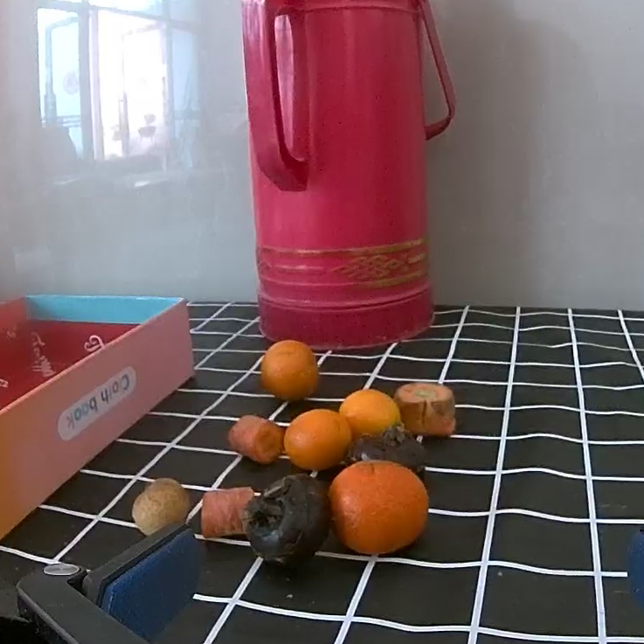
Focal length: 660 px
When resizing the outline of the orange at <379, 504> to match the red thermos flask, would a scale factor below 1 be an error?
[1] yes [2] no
[1]
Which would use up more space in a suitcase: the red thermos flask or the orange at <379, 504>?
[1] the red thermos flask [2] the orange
[1]
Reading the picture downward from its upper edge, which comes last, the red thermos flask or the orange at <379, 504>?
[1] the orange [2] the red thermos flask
[1]
